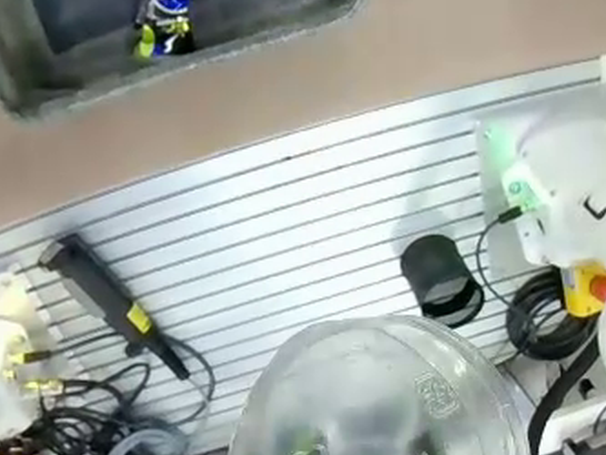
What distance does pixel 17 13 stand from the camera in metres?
0.480

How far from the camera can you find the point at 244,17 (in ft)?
1.698

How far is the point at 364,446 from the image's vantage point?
10.2 centimetres

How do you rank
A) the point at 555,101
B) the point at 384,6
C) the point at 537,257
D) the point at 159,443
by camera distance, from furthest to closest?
1. the point at 159,443
2. the point at 537,257
3. the point at 555,101
4. the point at 384,6

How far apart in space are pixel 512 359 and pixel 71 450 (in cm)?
69.3

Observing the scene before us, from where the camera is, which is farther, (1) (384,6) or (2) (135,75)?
(1) (384,6)

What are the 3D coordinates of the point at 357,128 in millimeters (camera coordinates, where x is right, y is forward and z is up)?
(61, 752, 114)

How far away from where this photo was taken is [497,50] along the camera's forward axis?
571 millimetres

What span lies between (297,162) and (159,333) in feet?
0.961

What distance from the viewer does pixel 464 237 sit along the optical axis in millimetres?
856

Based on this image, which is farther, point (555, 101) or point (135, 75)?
point (555, 101)

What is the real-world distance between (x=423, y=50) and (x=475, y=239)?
363 millimetres

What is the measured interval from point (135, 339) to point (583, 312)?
60.7 centimetres

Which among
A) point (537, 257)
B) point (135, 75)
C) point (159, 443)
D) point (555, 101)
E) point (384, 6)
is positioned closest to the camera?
point (135, 75)

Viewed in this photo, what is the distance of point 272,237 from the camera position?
0.812 m

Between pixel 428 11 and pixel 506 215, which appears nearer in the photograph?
pixel 428 11

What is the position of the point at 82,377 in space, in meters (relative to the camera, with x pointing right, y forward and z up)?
(-0.301, 0.849, -0.197)

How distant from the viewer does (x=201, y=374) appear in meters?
0.901

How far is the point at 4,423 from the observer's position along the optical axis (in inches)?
30.00

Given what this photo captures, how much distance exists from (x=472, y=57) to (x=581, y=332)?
55.4 centimetres

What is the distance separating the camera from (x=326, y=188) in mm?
790

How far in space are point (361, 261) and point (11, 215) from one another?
44.2 cm

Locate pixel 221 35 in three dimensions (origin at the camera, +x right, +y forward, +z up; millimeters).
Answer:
(-66, 518, 155)
